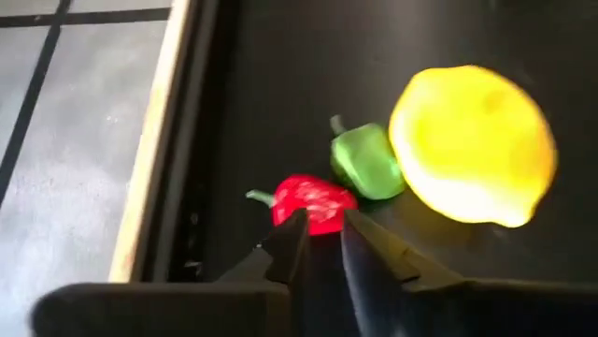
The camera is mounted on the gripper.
**In this image, is the yellow lemon narrower than 100 millimetres?
1: No 2: Yes**
2

**Which sits closer to the camera, the green pepper at (x=366, y=162) or the yellow lemon, in this frame?
1: the green pepper 2: the yellow lemon**
2

**How far would I have to move to get from the green pepper at (x=366, y=162) to the yellow lemon at (x=472, y=144) in a straight line?
1: 41 millimetres 2: 69 millimetres**
1

